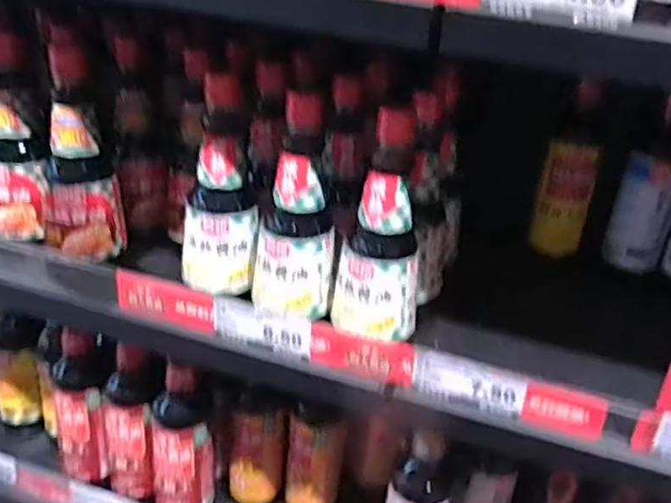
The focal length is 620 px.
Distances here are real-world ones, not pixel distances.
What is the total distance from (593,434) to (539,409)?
0.04m

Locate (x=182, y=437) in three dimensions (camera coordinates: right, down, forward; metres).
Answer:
(-0.155, 0.190, 0.659)

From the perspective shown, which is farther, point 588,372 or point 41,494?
point 41,494

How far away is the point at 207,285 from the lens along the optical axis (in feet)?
1.88

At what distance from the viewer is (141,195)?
674mm

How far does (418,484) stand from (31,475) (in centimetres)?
45.8

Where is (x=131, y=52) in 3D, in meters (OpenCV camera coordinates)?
(-0.204, -0.200, 0.637)

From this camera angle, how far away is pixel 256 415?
2.275 ft

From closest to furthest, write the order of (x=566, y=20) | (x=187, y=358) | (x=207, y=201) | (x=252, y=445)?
(x=566, y=20), (x=207, y=201), (x=187, y=358), (x=252, y=445)

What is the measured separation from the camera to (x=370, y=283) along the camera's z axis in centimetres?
50.3

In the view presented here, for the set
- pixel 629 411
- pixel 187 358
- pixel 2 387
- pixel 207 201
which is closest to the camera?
pixel 629 411

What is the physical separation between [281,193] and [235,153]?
0.06 m

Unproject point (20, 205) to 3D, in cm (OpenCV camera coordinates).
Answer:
(-29.8, -4.4, 61.7)

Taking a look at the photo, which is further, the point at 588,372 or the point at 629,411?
the point at 588,372

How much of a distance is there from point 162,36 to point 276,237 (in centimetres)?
32.4

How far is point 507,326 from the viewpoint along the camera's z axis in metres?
0.71

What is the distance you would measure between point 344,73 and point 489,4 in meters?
0.25

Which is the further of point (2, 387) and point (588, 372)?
point (2, 387)

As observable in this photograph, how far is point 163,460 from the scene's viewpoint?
67.8cm

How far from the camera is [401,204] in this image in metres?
0.49

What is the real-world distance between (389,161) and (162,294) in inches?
9.40

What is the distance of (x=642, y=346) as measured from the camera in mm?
682

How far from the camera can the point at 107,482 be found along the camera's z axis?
0.74 m
